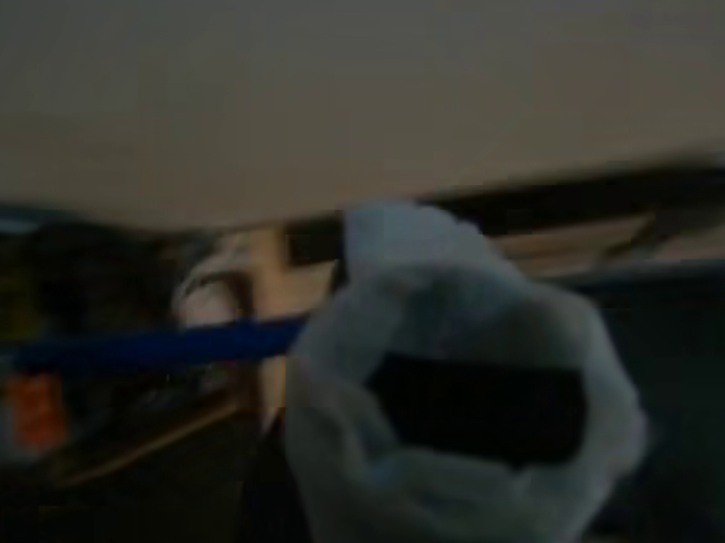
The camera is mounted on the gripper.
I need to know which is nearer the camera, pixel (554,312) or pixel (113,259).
pixel (554,312)
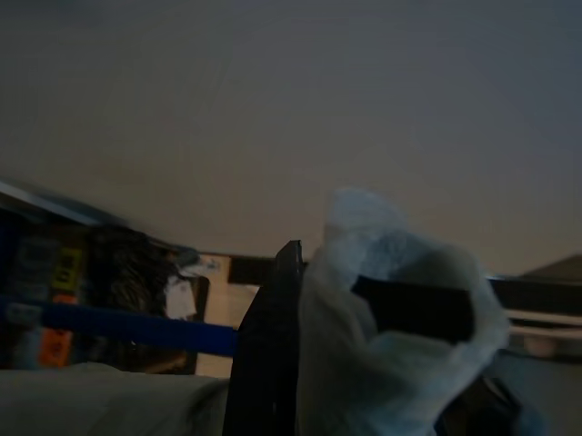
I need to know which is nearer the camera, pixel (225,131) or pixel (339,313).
pixel (339,313)
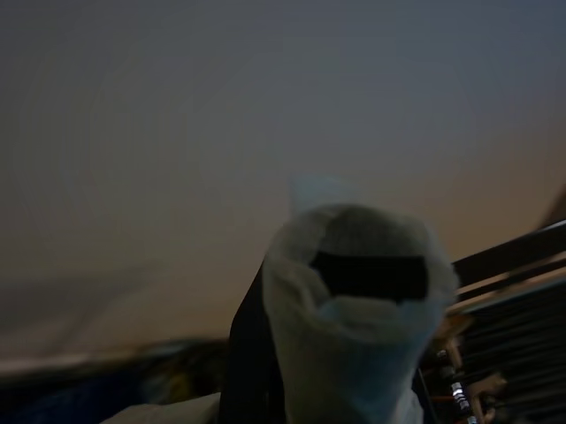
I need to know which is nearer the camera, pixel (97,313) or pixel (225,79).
pixel (225,79)
